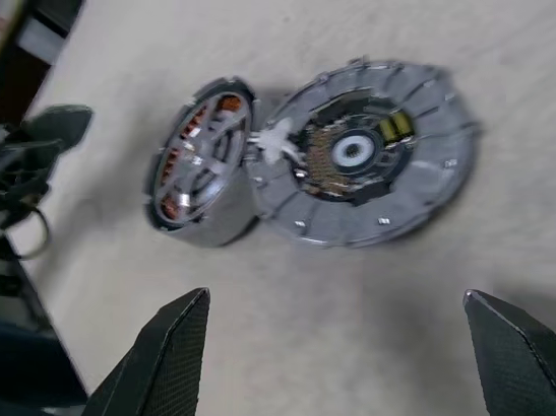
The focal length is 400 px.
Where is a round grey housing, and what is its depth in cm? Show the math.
Position in the image: (364, 151)
Opposite edges: (255, 197), (466, 112)
Apparent size = sqrt((466 - 255)^2 + (197 - 112)^2) = 227 px
Real size ≈ 8.6 cm
Depth = focal length * real size / apparent size = 400 * 8.6 / 227 = 15.2 cm
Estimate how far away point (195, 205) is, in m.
0.195
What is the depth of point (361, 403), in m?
0.131
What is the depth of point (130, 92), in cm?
34.7
